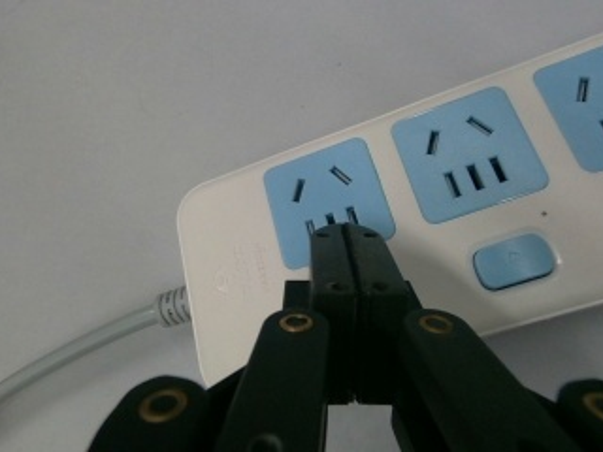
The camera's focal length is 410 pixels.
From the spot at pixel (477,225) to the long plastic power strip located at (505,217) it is 0.7 cm.
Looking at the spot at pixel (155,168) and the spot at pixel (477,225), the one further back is the spot at pixel (155,168).
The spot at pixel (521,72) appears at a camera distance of 11.8 cm.
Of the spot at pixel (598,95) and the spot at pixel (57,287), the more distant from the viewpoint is the spot at pixel (57,287).
